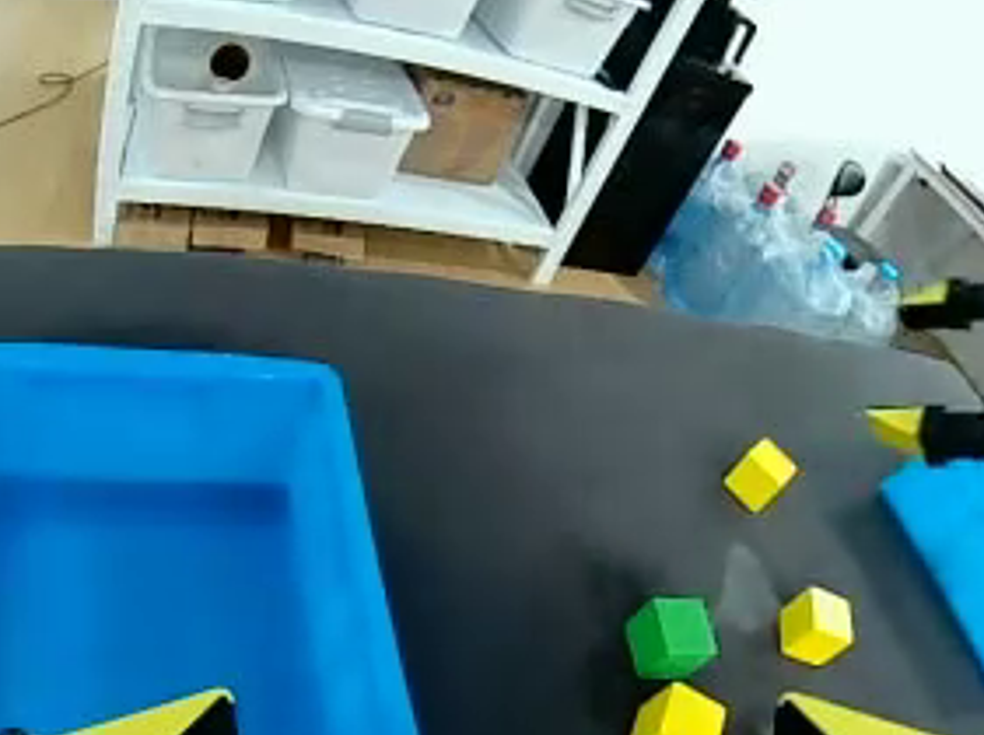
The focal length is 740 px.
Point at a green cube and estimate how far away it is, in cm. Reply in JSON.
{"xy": [667, 638], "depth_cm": 32.9}
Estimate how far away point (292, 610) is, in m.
0.291
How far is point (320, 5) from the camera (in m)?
1.242
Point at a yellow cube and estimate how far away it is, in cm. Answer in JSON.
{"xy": [674, 726], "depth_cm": 29.5}
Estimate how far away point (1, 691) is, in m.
0.215
